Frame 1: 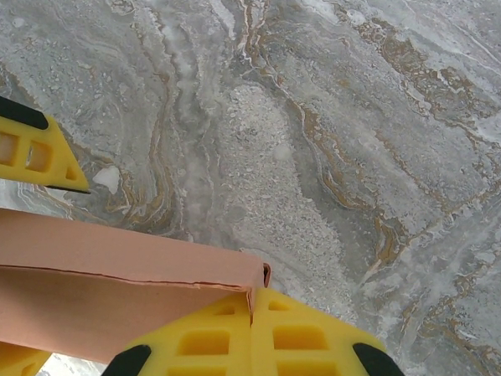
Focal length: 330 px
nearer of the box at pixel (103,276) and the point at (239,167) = The box at pixel (103,276).
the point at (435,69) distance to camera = 9.9 in.
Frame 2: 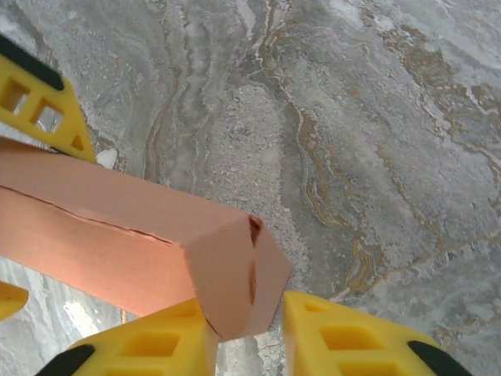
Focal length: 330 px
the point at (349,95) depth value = 9.0 in.
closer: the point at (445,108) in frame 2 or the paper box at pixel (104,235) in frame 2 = The paper box at pixel (104,235) in frame 2.
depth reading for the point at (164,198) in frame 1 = 9.1 in.
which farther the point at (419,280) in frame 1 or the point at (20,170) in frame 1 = The point at (419,280) in frame 1.
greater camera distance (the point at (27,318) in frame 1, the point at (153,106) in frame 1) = The point at (153,106) in frame 1.
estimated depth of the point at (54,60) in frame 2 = 11.9 in.
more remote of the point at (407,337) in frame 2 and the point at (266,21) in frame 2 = The point at (266,21) in frame 2.
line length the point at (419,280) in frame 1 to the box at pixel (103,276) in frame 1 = 7.6 in.
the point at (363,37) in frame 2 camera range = 9.6 in.
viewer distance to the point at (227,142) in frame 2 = 9.3 in.
